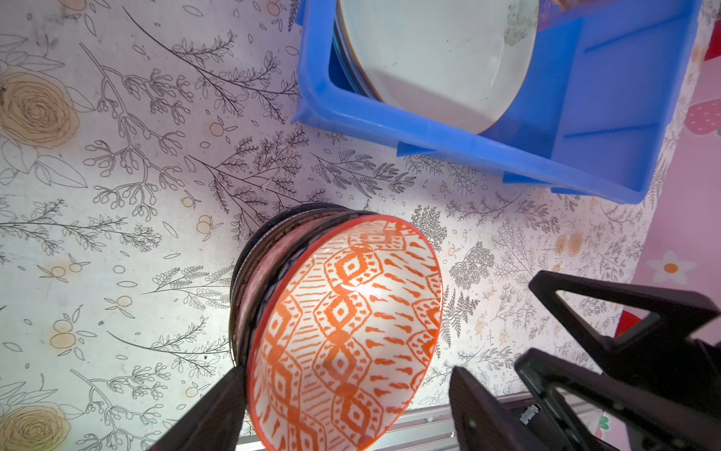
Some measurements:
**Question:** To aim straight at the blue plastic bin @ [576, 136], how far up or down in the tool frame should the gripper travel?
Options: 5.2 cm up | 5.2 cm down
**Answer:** 5.2 cm up

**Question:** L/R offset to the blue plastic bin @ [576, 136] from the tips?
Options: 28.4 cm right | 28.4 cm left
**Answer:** 28.4 cm right

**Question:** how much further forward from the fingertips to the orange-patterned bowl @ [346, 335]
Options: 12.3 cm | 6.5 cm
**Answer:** 6.5 cm

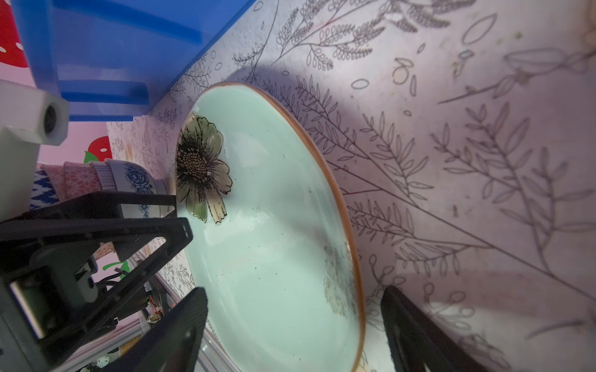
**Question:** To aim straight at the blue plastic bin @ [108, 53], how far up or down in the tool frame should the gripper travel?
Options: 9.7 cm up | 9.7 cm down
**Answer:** 9.7 cm up

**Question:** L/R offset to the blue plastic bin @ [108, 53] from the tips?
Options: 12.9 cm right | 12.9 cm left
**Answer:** 12.9 cm left

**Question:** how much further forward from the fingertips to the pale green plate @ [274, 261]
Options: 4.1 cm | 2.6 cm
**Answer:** 4.1 cm

